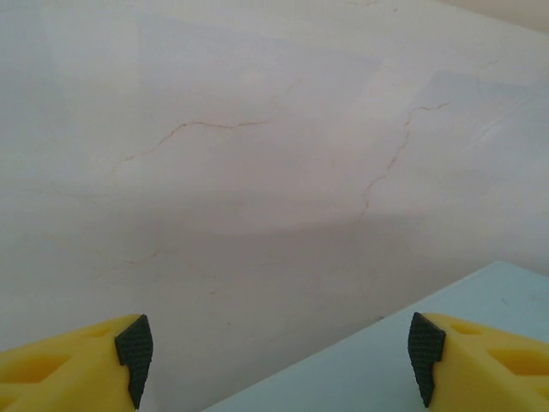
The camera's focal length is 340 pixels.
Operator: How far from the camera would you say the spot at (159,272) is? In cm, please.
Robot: It's 20.2 cm away.
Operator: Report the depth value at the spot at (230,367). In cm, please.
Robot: It's 19.0 cm away.
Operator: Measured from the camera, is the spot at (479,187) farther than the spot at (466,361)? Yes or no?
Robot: yes
